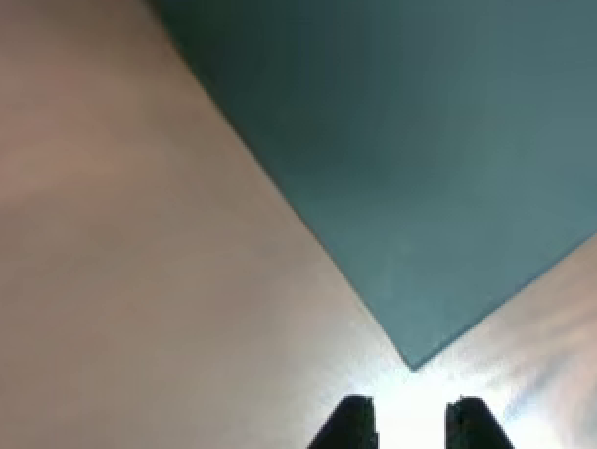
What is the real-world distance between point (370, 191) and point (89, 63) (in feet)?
0.53

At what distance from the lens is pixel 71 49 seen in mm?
313

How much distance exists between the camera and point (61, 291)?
0.31m

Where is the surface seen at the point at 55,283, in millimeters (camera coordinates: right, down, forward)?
(-107, 26, 311)

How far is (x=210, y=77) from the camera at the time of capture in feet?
0.74

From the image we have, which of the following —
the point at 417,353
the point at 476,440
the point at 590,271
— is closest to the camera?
the point at 476,440

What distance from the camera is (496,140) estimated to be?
0.22 metres

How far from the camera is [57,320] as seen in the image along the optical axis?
0.31m

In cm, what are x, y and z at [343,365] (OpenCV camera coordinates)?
(2.2, 6.7, 30.4)

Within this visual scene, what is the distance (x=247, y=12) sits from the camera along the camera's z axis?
226mm

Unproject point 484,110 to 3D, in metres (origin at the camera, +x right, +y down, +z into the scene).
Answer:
(0.068, -0.041, 0.223)

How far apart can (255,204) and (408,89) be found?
10.9cm

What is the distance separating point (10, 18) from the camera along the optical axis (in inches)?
12.38

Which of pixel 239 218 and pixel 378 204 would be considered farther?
pixel 239 218

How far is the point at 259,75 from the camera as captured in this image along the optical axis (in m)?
0.23

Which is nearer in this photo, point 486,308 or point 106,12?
point 486,308

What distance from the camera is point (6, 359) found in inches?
12.26

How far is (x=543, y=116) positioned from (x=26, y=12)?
0.782ft

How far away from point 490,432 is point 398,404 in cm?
23.4

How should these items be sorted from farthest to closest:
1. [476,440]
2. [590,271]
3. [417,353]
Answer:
[590,271]
[417,353]
[476,440]

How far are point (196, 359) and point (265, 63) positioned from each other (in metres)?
0.15

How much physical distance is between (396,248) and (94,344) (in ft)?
0.52

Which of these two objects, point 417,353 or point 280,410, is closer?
point 417,353
